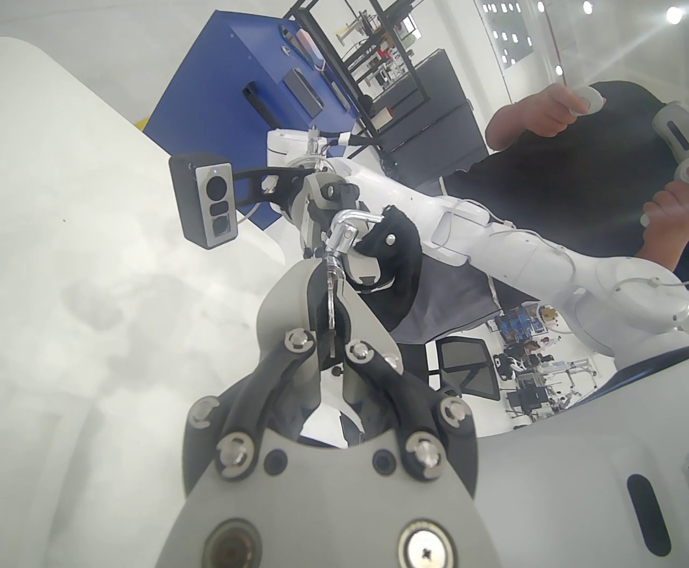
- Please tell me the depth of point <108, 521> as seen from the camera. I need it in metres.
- 0.242 m, roughly.
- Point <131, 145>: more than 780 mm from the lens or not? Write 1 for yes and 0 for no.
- 0
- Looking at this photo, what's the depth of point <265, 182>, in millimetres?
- Somewhere near 264 mm.
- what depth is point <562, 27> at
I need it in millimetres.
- 3947 mm.
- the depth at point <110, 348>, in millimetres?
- 307 mm or so.
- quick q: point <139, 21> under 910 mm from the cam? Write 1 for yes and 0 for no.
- 0
